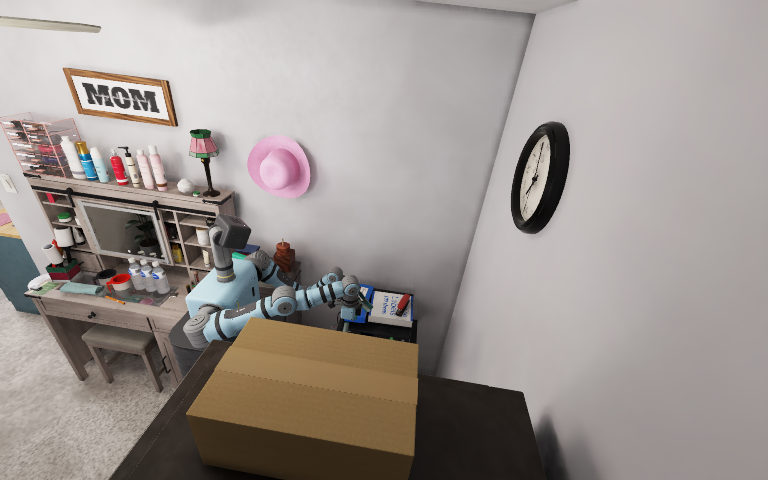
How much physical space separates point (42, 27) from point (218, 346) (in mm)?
1193

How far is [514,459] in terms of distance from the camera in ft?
2.025

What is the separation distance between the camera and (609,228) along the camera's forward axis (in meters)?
0.613

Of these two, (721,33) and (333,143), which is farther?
(333,143)

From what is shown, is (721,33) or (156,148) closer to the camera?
(721,33)

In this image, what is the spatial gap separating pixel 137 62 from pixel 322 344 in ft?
5.581

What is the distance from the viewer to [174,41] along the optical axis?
1459mm

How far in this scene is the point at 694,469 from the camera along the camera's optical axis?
38.6 centimetres

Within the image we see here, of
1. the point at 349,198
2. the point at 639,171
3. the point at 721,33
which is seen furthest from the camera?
the point at 349,198

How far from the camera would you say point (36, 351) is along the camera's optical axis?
235.9 centimetres

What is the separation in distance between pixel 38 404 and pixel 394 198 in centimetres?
254.8

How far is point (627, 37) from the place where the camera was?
2.118ft

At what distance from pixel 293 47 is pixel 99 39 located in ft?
2.976

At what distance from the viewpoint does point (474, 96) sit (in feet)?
4.671

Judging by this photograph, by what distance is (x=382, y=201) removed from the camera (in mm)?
1724

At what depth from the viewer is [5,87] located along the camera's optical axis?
166.2 centimetres

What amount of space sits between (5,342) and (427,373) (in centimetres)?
306.7

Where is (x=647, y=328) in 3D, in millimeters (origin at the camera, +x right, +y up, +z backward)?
(389, -131, -487)

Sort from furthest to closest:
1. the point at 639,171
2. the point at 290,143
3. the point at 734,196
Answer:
the point at 290,143 > the point at 639,171 > the point at 734,196

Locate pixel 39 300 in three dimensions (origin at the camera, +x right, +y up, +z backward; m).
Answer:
(-1.920, -0.337, -1.838)

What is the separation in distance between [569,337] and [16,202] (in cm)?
299.4

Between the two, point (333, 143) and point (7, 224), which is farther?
point (7, 224)

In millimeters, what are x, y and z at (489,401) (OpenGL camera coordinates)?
(229, -350, -715)
